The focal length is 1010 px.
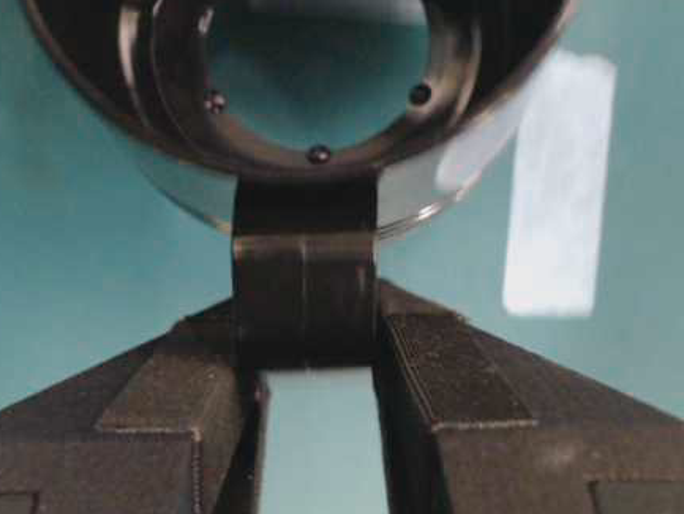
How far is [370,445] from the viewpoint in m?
0.203

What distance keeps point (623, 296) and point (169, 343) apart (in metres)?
0.117

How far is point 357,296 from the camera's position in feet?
0.380

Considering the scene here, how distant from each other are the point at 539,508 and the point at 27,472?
0.041 m

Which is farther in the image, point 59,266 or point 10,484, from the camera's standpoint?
point 59,266

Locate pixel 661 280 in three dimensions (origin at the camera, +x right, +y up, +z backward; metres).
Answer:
(0.065, -0.005, -0.204)

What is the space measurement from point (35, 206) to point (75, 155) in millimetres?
14

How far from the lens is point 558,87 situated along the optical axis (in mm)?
199

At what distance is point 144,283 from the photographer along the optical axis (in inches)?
8.00

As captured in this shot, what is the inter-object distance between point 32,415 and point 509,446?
43 millimetres

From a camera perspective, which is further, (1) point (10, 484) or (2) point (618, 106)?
(2) point (618, 106)

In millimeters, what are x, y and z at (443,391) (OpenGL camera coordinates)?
(10, -13, -95)

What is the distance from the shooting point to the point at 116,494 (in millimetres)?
78

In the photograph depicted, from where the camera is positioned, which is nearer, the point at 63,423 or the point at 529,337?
the point at 63,423

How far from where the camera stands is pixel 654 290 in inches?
8.02

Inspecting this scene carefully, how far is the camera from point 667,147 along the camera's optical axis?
0.658 feet

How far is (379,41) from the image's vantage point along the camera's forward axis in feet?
0.645

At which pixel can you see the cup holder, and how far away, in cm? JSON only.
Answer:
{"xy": [300, 29], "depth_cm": 19.6}
